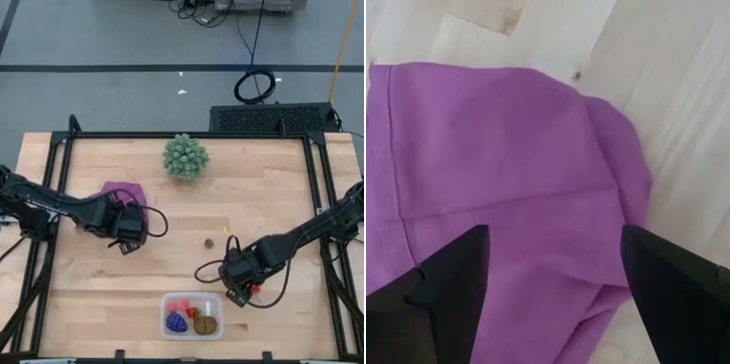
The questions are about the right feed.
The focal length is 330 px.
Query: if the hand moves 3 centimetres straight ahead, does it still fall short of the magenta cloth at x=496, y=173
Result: yes
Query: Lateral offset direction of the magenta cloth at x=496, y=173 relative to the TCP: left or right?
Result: left
